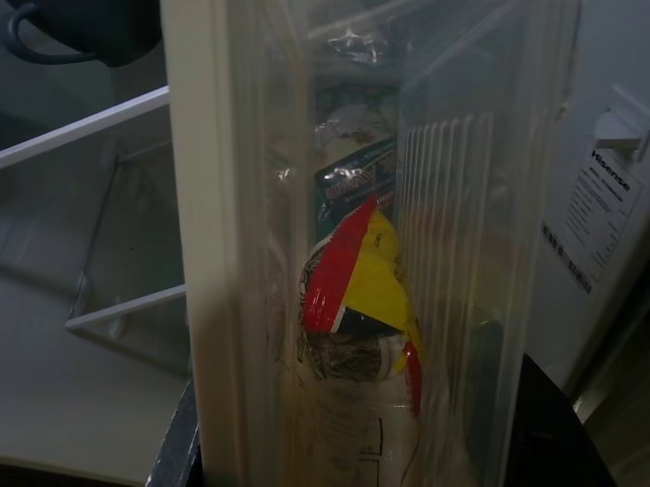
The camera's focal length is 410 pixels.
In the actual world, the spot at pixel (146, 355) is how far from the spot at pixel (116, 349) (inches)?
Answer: Approx. 1.9 inches.
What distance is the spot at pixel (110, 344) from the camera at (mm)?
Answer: Approx. 481 millimeters.
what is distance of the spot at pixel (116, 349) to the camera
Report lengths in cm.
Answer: Approx. 48.7 centimeters.
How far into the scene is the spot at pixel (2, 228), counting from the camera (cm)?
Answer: Approx. 40.1 centimeters.
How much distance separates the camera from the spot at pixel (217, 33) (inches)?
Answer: Approx. 1.9 inches.
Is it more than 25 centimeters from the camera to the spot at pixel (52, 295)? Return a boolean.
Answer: True
